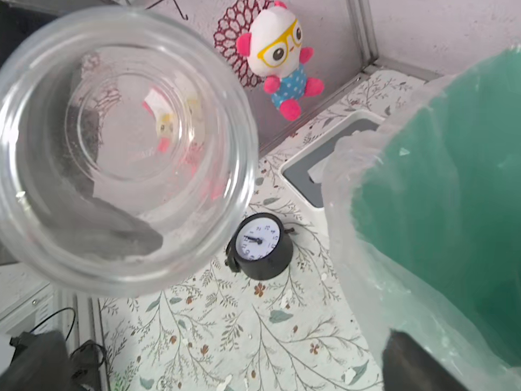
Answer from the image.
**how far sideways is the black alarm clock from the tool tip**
4.7 cm right

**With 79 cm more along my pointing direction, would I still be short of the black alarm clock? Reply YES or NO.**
NO

